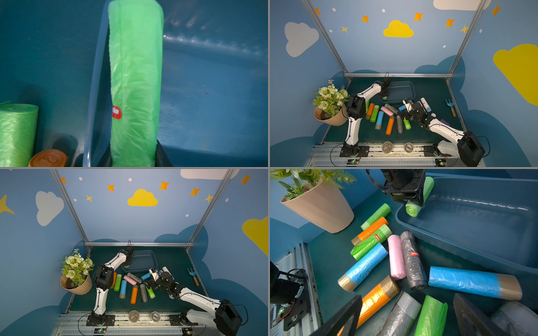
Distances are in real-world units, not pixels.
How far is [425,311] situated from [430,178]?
327 mm

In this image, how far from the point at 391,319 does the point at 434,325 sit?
0.082 metres

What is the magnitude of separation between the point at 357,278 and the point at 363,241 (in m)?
0.113

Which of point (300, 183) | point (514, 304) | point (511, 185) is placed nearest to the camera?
point (514, 304)

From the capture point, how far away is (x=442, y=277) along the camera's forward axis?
0.200 meters

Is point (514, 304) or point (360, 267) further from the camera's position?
point (360, 267)

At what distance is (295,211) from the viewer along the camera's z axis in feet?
1.151

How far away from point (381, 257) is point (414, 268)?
4.79 inches

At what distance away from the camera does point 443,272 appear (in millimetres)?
204

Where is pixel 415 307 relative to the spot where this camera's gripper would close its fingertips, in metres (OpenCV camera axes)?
(0.019, 0.058, 0.093)

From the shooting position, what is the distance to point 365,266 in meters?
0.277

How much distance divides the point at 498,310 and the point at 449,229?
217mm

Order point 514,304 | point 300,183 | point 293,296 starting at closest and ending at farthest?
point 514,304
point 293,296
point 300,183

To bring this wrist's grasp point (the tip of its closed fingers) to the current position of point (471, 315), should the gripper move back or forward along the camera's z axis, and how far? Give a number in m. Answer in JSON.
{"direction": "back", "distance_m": 0.024}

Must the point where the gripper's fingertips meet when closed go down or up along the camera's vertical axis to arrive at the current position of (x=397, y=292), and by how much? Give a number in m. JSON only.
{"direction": "down", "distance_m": 0.048}

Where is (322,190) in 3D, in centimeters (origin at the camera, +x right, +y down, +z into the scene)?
(-30.3, -20.2, 34.8)

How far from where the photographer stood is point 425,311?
7.08 inches

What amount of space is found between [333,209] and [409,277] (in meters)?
0.432

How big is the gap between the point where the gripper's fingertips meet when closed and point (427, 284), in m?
0.137

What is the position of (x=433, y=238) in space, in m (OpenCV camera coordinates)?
(0.074, -0.025, 0.232)

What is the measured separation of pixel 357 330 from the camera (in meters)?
0.227

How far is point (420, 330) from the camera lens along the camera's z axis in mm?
166

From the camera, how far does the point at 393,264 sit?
0.256 m

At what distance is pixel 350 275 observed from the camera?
0.863ft

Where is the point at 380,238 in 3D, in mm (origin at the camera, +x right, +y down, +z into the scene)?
(-82, -36, 331)

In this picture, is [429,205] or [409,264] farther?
[429,205]

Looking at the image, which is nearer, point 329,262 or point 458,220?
point 458,220
